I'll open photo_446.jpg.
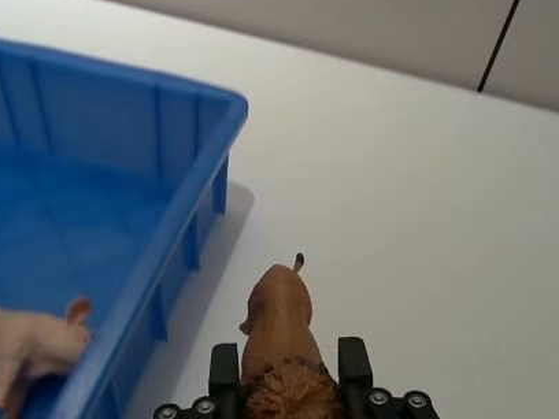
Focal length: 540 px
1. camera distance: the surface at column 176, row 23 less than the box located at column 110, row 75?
No.
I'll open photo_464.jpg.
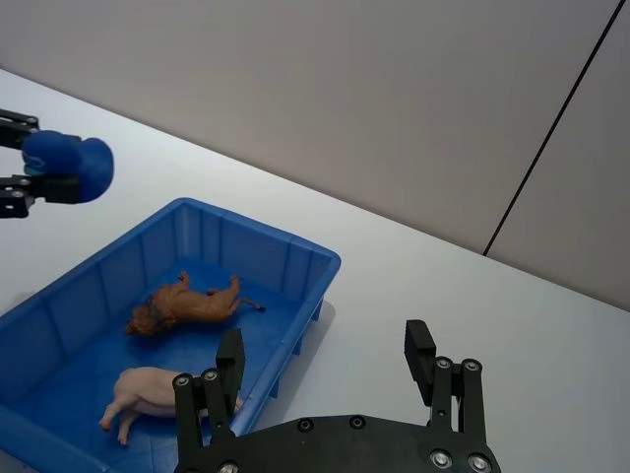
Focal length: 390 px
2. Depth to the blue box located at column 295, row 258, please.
About 37.3 cm.
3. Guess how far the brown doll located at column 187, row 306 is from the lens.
About 33.3 cm.
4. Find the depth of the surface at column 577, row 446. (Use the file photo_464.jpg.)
About 32.6 cm.
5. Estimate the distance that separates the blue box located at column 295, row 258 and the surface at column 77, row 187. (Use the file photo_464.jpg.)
About 19.4 cm.
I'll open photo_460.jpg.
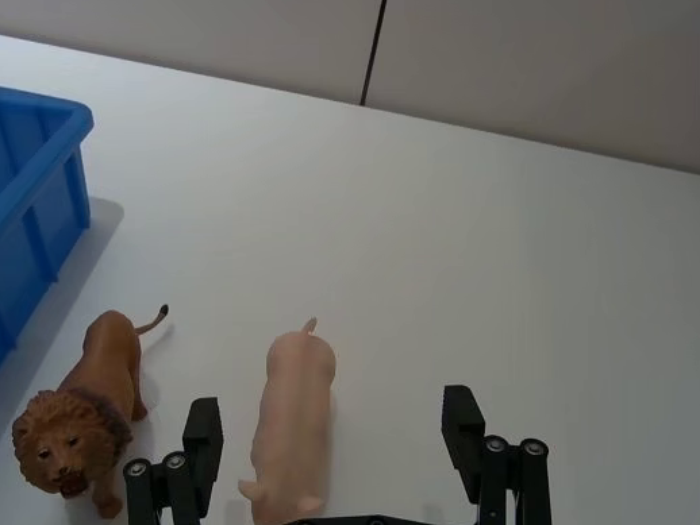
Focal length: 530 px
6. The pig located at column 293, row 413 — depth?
About 19.3 cm.
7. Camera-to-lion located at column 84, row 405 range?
About 16.0 cm.
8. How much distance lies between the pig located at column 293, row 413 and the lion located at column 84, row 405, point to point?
About 7.1 cm.
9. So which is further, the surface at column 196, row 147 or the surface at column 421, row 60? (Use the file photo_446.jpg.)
The surface at column 421, row 60.
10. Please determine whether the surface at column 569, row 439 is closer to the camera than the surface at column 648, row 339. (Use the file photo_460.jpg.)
Yes.
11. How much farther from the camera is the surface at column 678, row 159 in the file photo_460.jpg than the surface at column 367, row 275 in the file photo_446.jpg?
20.9 cm.
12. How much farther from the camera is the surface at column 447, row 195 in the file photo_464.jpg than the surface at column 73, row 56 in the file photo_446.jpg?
22.2 cm.
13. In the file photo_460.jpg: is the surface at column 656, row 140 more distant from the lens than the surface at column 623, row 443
Yes.
